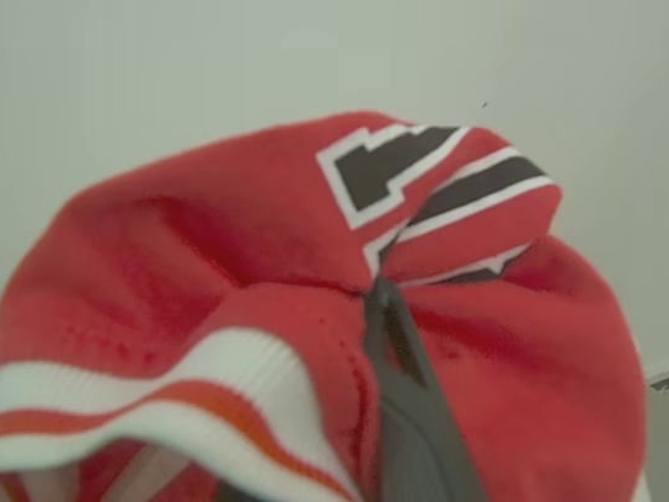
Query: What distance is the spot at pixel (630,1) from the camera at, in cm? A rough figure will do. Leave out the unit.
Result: 66
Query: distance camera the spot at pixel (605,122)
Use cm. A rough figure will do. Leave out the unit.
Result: 72
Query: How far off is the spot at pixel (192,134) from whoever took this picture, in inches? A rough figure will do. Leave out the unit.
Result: 18
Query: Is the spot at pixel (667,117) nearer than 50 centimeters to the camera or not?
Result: nope
